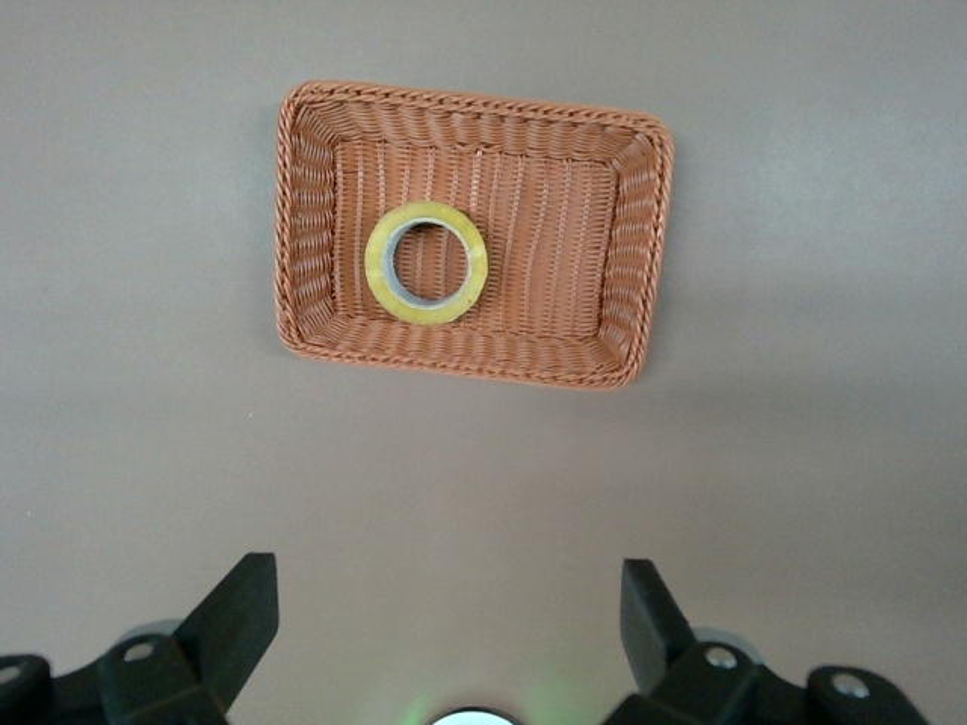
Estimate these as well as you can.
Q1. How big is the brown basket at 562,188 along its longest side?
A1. 0.344 m

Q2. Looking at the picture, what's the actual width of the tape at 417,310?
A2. 0.114 m

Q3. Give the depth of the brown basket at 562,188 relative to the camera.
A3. 0.565 m

